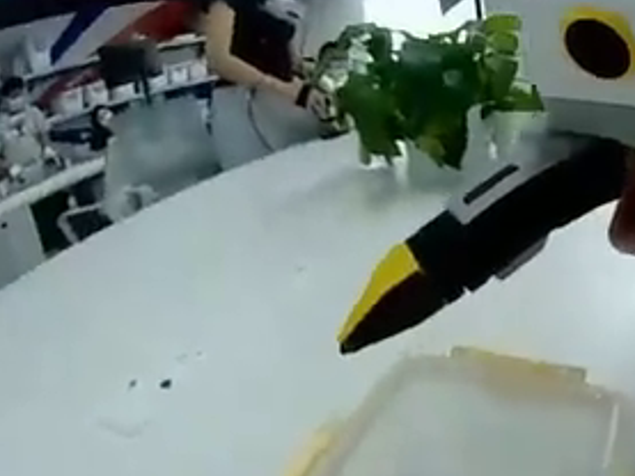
Query: Do you think point (457, 69) or the white worktop near (33, 387) is closer to the camera?
Result: Closer: the white worktop near (33, 387)
Query: As seen in the photo, which lies farther from the camera: point (42, 113) or point (58, 451)?
Result: Point (42, 113), I'd say.
Query: Estimate depth: point (42, 145).
Result: I'd say 3.57 meters.
Query: For the log: distance between point (42, 145) and the white worktop near (33, 387)?
Result: Best guess: 3.91 meters.
Query: Could you estimate how far point (441, 124) is from the camera?
Result: Its depth is about 0.69 meters.
Query: How far does the camera sit from point (111, 94)?
Result: Somewhere near 4.62 meters.
Query: Give me the direct distance from point (58, 451) to point (457, 69).
Result: Roughly 0.64 meters.
